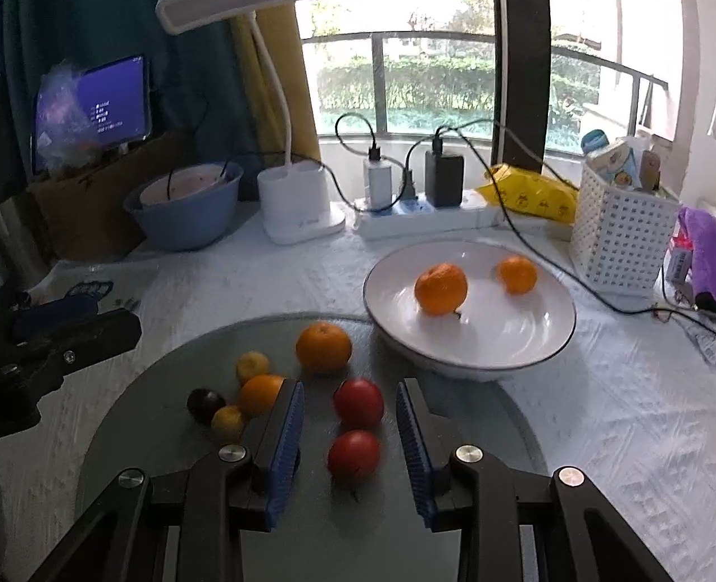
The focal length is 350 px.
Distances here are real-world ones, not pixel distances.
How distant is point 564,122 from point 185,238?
206.0cm

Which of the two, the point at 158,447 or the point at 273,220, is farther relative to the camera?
the point at 273,220

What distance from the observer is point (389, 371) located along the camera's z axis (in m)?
0.243

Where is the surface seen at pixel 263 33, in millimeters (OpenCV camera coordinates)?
(-111, -310, 321)

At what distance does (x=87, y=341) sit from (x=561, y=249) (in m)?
0.443

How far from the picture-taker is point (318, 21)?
4.555ft

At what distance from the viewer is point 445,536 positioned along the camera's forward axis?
146mm

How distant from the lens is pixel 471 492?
68 millimetres

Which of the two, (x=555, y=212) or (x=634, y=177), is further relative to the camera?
(x=555, y=212)

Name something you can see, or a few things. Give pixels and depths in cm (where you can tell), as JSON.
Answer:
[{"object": "round grey tray", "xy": [298, 577], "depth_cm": 13.0}, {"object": "blue bowl", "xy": [186, 211], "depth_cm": 35.3}, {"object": "white plate", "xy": [540, 346], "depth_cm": 23.4}, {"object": "white lattice basket", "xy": [624, 239], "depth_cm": 25.8}, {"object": "cable", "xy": [581, 283]}]

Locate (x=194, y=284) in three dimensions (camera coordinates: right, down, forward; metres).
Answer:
(-0.177, -0.008, 0.348)

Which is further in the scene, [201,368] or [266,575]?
[201,368]

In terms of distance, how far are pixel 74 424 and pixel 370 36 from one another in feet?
6.097

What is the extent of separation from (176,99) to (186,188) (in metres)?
0.194

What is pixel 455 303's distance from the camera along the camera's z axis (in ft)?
0.864

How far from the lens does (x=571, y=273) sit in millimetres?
327

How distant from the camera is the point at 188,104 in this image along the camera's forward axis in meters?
0.465

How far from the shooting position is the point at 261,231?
440 mm
